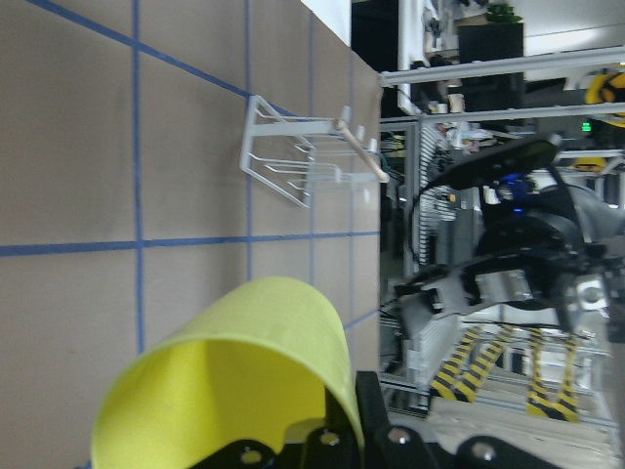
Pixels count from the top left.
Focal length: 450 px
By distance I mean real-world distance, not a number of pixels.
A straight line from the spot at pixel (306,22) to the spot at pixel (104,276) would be 67 cm long.
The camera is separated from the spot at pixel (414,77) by 131 cm.
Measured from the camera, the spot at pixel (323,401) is 20 cm away.
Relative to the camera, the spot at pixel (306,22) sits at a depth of 93 cm.
